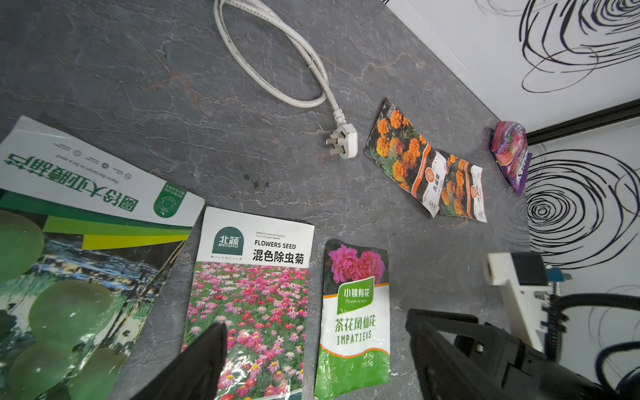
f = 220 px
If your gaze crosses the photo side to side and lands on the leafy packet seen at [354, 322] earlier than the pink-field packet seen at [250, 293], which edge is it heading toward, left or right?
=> left
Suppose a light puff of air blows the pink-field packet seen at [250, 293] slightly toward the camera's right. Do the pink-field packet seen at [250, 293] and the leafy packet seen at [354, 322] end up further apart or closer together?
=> closer together
